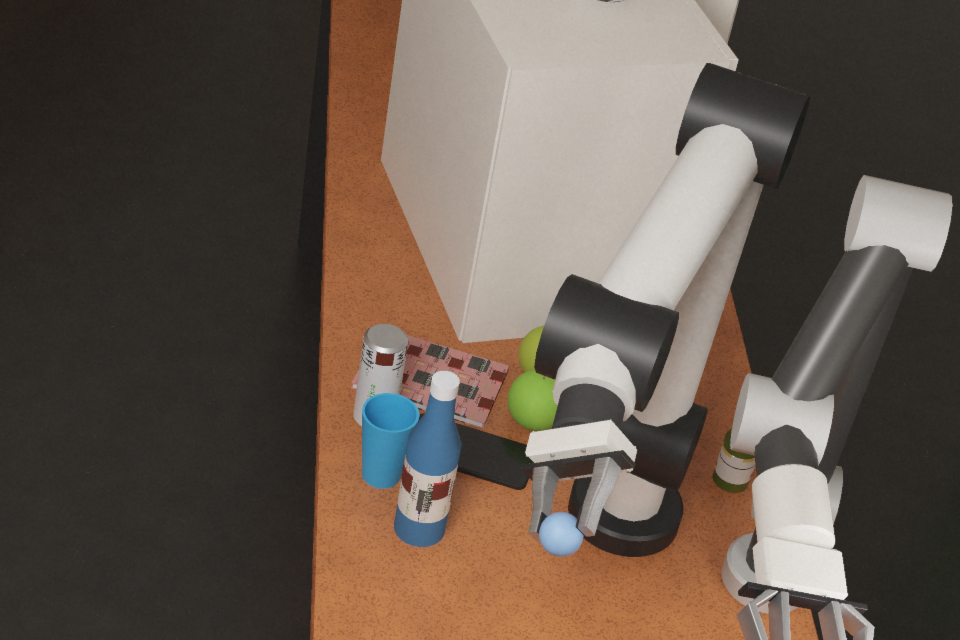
- camera-to-ball at column 560, row 534 distance: 5.1 feet
- the bottle at column 430, row 467 z distance from camera: 6.4 feet
- viewer distance to the can at column 380, row 364: 6.8 feet
- measured depth of the cup at column 386, row 437: 6.6 feet
- farther from lens, the point at column 499, row 44 or the point at column 94, row 62: the point at column 94, row 62
